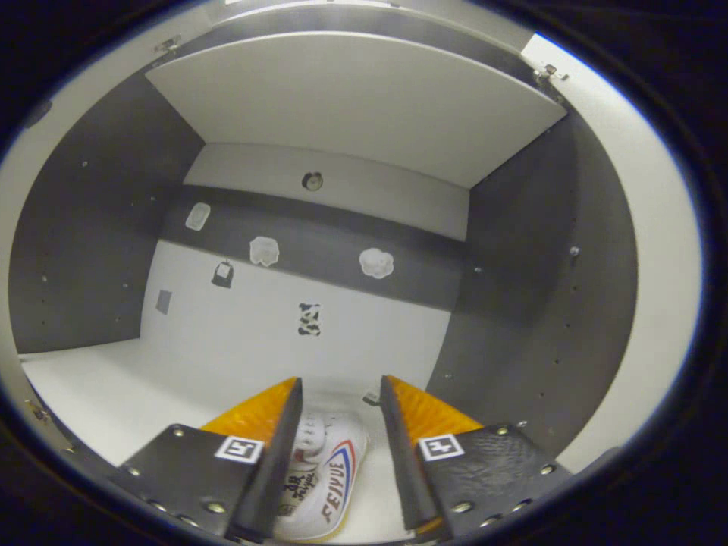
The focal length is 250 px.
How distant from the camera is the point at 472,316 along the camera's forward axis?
282 millimetres

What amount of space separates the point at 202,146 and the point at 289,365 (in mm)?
486

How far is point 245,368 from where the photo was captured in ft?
1.053

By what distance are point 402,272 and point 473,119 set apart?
26.5 cm

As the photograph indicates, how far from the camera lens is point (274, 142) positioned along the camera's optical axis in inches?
13.62

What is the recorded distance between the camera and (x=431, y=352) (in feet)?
1.143

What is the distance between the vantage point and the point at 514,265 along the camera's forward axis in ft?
0.723

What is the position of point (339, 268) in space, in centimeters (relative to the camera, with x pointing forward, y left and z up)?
(34.8, 3.6, 0.7)

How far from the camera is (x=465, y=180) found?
0.362 meters

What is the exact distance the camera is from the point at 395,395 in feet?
0.402

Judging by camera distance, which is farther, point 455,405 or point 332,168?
point 332,168

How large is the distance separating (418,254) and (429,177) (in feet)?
0.516

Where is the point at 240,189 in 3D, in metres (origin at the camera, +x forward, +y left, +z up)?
(0.338, 0.200, 0.159)

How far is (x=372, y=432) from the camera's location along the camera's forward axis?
1.013ft

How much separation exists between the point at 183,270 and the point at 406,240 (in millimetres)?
367

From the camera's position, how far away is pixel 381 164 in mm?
370

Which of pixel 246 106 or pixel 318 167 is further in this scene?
pixel 318 167

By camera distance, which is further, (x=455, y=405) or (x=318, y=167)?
(x=318, y=167)

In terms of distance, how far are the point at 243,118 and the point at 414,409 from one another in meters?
0.451

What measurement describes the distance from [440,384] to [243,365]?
300 millimetres

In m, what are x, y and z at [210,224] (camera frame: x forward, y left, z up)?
(0.328, 0.247, 0.093)
